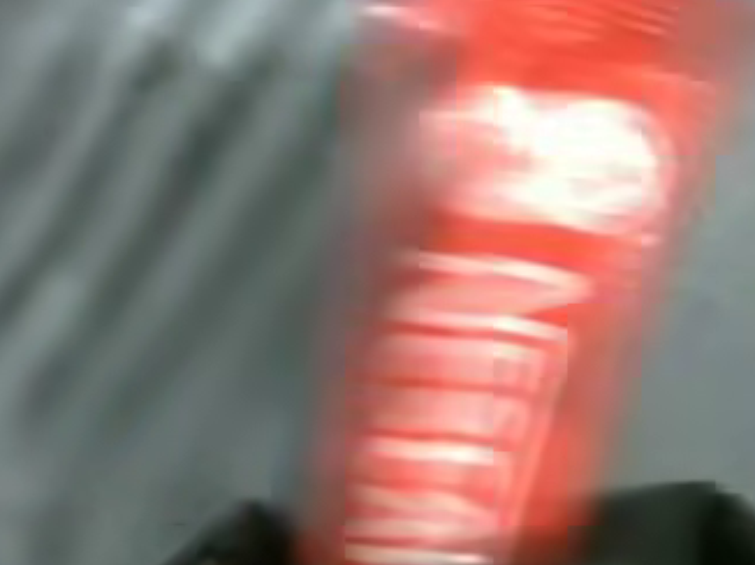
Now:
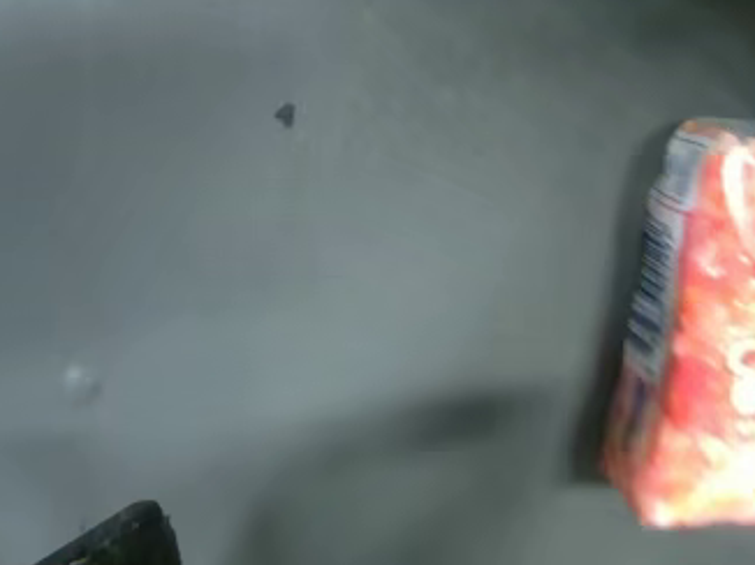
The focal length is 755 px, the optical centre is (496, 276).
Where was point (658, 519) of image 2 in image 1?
out of view
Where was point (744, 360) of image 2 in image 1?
out of view
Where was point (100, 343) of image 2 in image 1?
out of view
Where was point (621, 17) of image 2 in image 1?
out of view
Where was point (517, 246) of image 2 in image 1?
out of view
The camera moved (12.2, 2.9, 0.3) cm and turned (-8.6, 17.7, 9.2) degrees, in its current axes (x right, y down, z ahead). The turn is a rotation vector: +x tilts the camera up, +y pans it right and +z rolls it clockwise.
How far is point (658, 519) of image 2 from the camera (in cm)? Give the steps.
In image 1: out of view, so can't triangulate
Depth by eye ≈ 13.9 cm
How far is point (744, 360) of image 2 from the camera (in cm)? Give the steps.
In image 1: out of view, so can't triangulate
Depth by eye ≈ 13.4 cm
